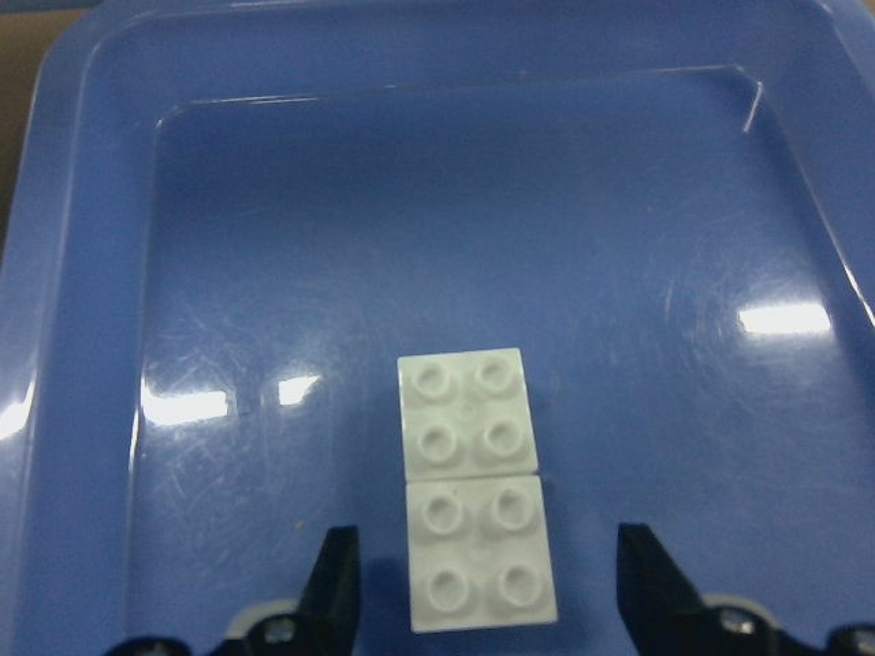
The block @ x=481, y=573 is how far from the camera? Measure in cm.
14.2 centimeters

